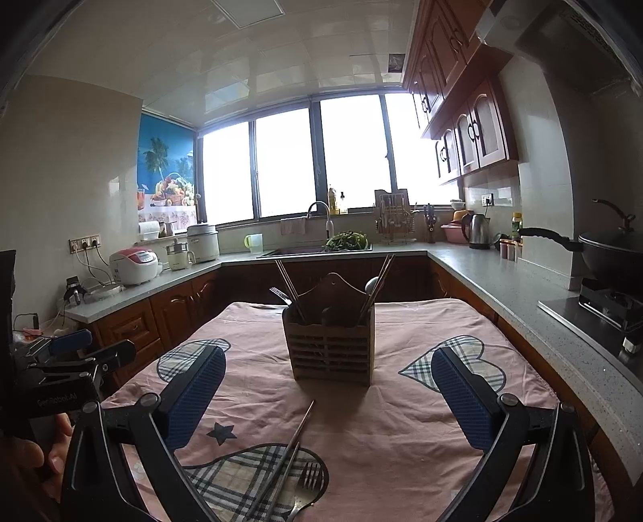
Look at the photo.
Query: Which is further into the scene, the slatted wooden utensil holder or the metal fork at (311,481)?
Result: the slatted wooden utensil holder
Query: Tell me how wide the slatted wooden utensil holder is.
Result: 6.0 inches
